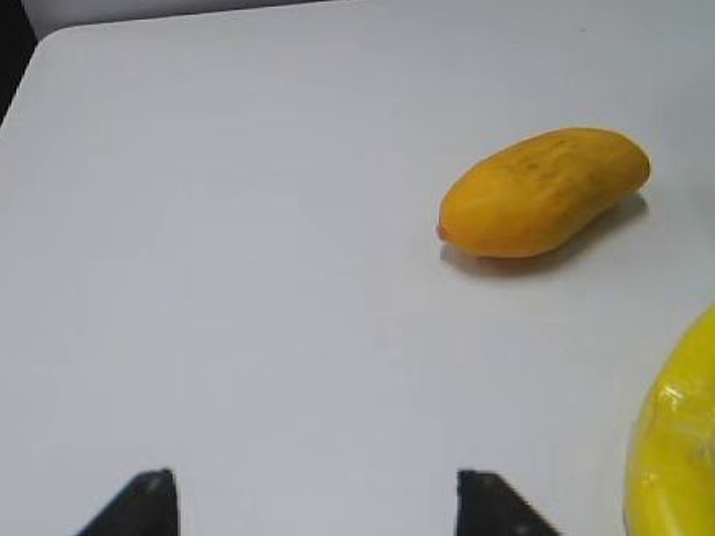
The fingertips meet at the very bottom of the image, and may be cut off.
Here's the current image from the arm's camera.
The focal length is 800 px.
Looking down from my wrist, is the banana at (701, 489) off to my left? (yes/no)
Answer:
no
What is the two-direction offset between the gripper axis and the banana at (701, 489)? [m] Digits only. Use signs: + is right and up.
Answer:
0.156, -0.106
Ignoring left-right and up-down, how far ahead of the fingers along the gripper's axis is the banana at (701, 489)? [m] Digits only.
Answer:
0.179
